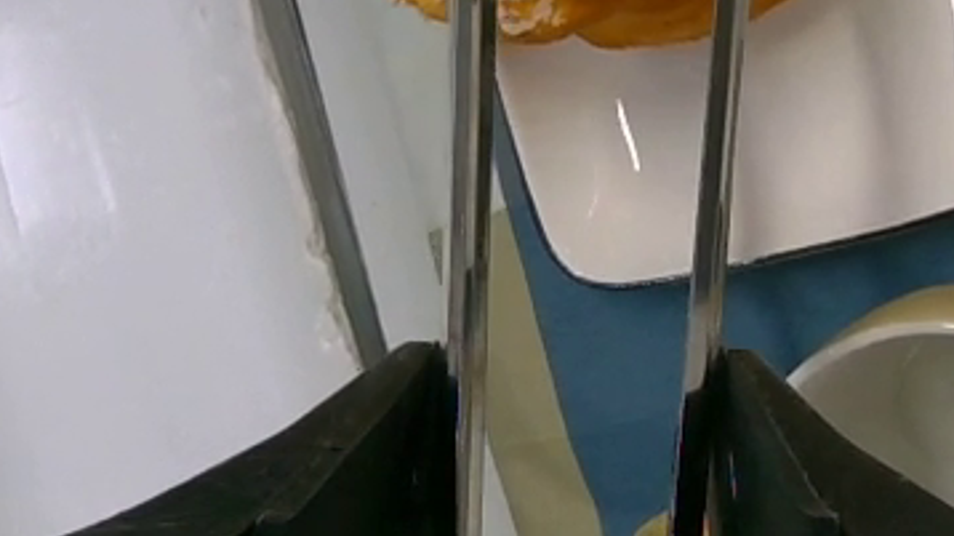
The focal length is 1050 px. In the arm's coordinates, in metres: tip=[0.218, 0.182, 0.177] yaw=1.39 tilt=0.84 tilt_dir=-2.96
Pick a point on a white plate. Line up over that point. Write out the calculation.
White plate: pixel (923, 81)
Where the gripper would land: (792, 259)
Gap right in the picture ≈ 0.031 m
Gap up in the picture ≈ 0.045 m
Picture right, in the arm's axes = (cos(yaw), sin(yaw)) = (cos(1.39), sin(1.39)) = (0.180, 0.984)
Picture up, in the arm's axes = (-sin(yaw), cos(yaw)) = (-0.984, 0.180)
Move = gap right × picture right + gap up × picture up = 0.031 × (0.180, 0.984) + 0.045 × (-0.984, 0.180) = (-0.039, 0.039) m
Target = tip + move = (0.218, 0.182) + (-0.039, 0.039) = (0.179, 0.221) m
Length of the move = √((-0.039)² + 0.039²) = 0.055 m
Lined up to begin with (within 0.02 m)? 0.055 ≥ 0.02, so no
